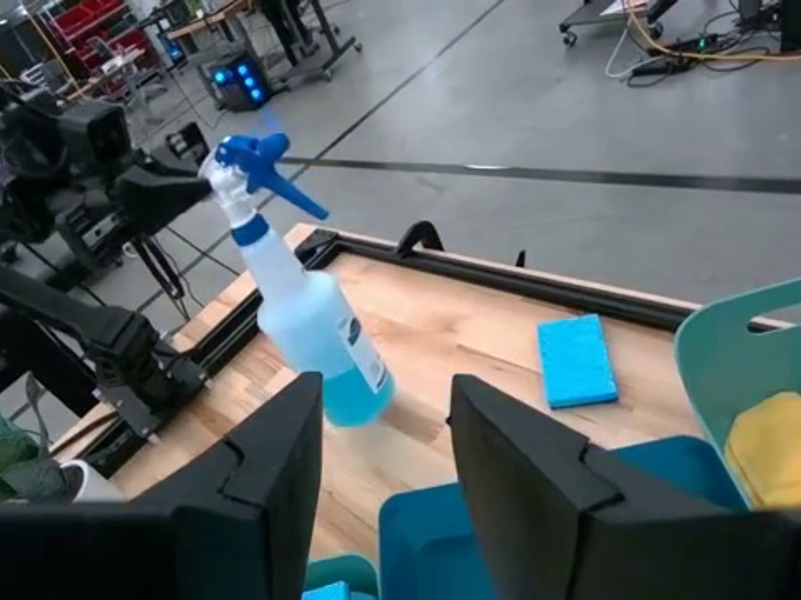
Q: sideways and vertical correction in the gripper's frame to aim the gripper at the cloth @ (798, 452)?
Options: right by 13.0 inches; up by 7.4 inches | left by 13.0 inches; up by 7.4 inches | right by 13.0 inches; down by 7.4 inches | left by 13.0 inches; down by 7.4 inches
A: right by 13.0 inches; down by 7.4 inches
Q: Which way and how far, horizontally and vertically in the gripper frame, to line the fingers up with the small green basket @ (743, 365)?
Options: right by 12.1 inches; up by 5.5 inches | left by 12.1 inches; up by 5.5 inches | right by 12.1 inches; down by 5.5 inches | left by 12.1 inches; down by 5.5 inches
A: right by 12.1 inches; down by 5.5 inches
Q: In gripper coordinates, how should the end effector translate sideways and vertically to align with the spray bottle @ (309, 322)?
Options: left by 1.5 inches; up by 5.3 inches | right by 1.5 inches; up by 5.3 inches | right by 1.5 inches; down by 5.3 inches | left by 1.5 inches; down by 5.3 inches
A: left by 1.5 inches; down by 5.3 inches
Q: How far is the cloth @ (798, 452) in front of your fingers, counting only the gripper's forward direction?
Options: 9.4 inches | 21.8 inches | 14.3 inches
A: 9.4 inches
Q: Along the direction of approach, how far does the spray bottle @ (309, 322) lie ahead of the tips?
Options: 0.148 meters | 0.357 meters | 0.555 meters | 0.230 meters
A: 0.357 meters
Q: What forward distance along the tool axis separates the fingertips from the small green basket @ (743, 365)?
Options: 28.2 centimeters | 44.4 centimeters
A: 28.2 centimeters
